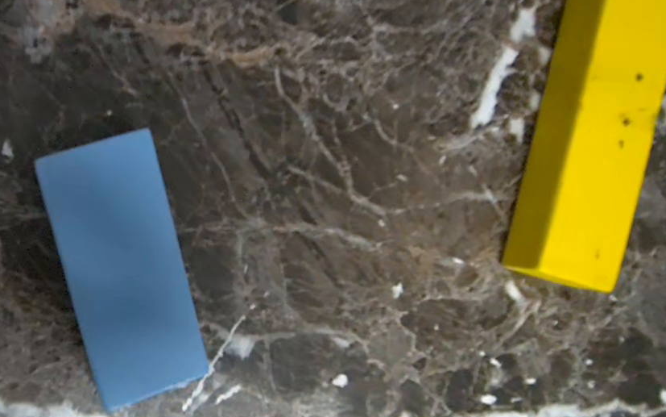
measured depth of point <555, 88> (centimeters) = 20
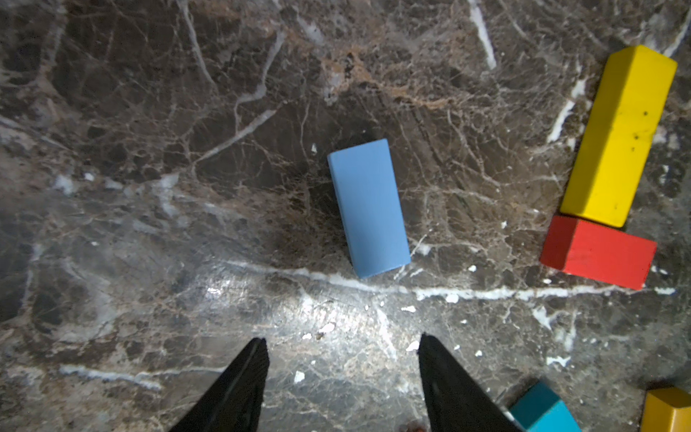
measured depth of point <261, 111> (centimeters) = 12
